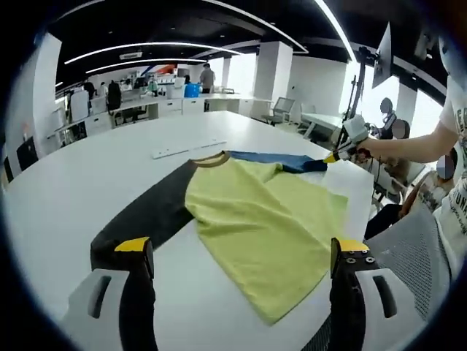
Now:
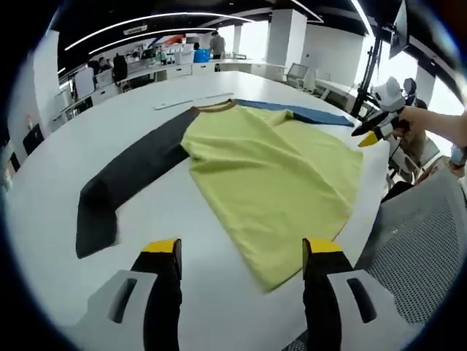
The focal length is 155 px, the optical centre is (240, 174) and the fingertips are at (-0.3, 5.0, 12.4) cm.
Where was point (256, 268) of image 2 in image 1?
[260, 309]
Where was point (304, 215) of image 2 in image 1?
[296, 267]
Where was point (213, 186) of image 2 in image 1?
[220, 249]
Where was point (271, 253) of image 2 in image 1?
[271, 297]
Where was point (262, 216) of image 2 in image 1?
[263, 271]
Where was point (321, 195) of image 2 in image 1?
[309, 249]
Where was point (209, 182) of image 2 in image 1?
[216, 245]
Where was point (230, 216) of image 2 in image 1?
[238, 274]
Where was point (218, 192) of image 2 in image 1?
[225, 254]
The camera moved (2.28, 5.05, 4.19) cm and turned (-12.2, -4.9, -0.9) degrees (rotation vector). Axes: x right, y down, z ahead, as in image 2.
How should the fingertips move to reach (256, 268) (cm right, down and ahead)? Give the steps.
Same point in image 1: (260, 309)
Lens distortion: too large to triangulate
Estimated depth ≈ 13.0 cm
Right of the camera ≈ 1.6 cm
Down from the camera ≈ 9.1 cm
From the fingertips = (right, down, depth) - fingertips = (1.6, 9.1, 13.0) - (-0.3, 5.0, 12.4) = (1.9, 4.1, 0.6) cm
Is that point where the fingertips would close? no
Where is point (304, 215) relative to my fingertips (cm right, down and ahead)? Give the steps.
Same point in image 1: (296, 267)
Lens distortion: too large to triangulate
Estimated depth ≈ 17.7 cm
Right of the camera ≈ 8.1 cm
Down from the camera ≈ 5.1 cm
From the fingertips = (right, down, depth) - fingertips = (8.1, 5.1, 17.7) - (-0.3, 5.0, 12.4) = (8.4, 0.1, 5.3) cm
Is that point where the fingertips would close? no
